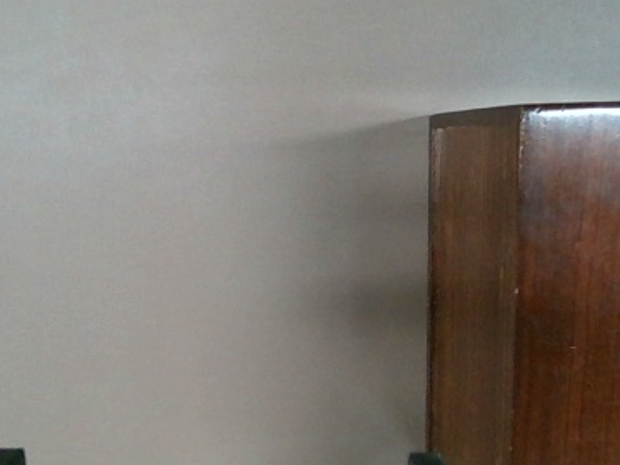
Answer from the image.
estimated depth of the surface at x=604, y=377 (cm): 42.4
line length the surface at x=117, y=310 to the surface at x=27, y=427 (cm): 15.2
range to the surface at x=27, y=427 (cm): 61.5
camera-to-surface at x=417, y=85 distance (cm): 59.8
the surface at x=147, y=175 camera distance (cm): 58.9
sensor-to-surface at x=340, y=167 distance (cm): 60.3
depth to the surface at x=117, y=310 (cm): 60.6
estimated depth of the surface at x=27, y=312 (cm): 59.9
